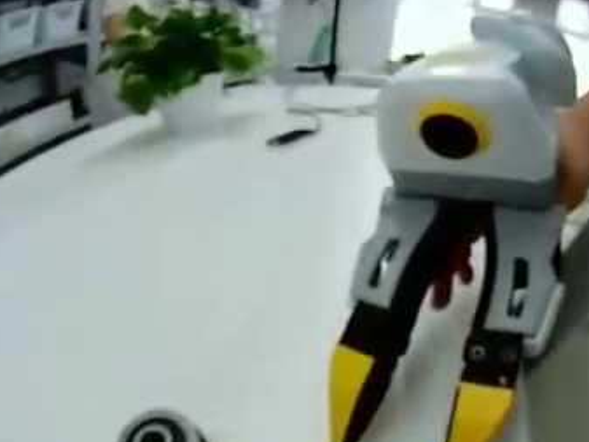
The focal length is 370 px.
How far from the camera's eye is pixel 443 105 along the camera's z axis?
0.122 m

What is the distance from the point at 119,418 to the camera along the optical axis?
163 mm

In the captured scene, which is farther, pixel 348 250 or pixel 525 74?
pixel 348 250

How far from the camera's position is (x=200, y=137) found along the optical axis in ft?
2.503

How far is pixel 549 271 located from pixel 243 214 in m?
0.298

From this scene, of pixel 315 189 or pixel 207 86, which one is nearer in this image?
pixel 315 189

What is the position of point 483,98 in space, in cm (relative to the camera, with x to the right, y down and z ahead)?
(6.1, -4.6, 11.4)

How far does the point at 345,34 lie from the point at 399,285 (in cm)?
450.3

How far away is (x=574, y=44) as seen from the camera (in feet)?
10.925

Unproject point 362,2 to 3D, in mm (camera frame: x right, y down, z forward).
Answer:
(582, -2661, 3882)

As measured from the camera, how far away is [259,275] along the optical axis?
0.274 metres

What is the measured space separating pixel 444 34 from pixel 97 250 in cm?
460.5

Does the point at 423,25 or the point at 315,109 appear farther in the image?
the point at 423,25

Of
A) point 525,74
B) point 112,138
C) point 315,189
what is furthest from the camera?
point 112,138

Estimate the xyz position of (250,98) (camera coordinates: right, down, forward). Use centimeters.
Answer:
(-18.3, -46.0, 134.8)

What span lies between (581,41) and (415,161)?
513.7 centimetres

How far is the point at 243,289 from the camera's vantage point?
0.259m

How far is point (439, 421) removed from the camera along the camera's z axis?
0.149 meters

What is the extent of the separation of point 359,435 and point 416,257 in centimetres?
8.6

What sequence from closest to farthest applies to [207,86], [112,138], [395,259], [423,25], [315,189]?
[395,259]
[315,189]
[207,86]
[112,138]
[423,25]

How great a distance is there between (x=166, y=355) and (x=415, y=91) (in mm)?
189

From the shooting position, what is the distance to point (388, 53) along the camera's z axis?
403.0 centimetres

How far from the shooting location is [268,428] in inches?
6.11
